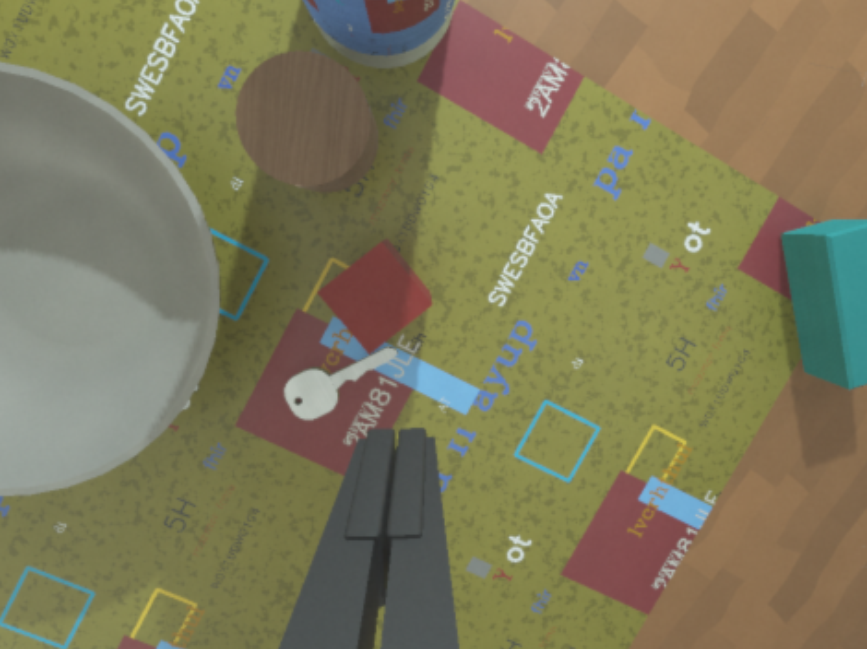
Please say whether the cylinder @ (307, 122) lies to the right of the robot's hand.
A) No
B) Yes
A
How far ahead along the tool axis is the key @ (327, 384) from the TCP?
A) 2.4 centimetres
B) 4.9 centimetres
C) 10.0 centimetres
C
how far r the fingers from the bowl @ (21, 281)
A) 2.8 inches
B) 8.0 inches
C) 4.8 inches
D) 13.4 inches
B
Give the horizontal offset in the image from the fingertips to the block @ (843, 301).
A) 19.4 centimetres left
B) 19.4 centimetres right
B
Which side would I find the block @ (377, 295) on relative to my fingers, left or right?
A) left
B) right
A
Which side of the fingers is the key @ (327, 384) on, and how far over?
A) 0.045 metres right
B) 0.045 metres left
B
